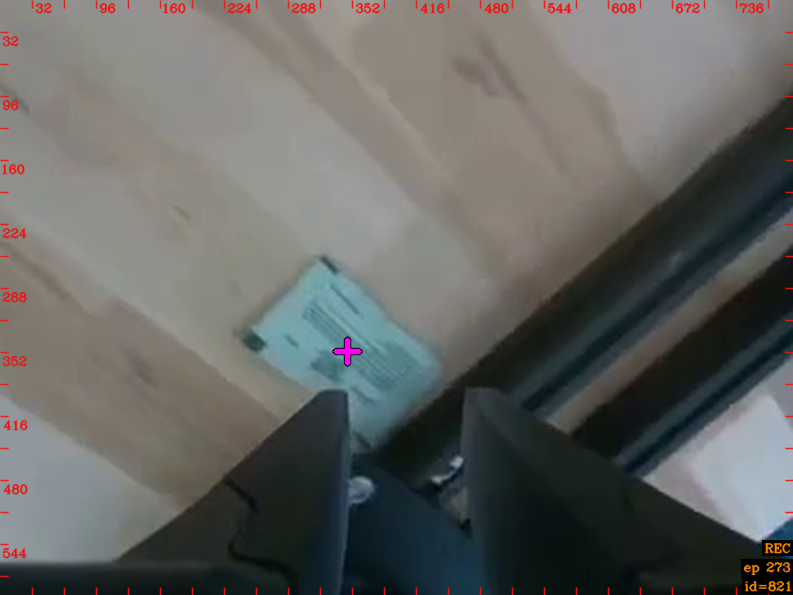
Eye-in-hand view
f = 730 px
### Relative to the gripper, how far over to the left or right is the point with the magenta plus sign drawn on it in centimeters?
Maybe 0.8 centimeters left.

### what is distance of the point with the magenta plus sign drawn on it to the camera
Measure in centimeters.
It's roughly 22.2 centimeters from the lens.

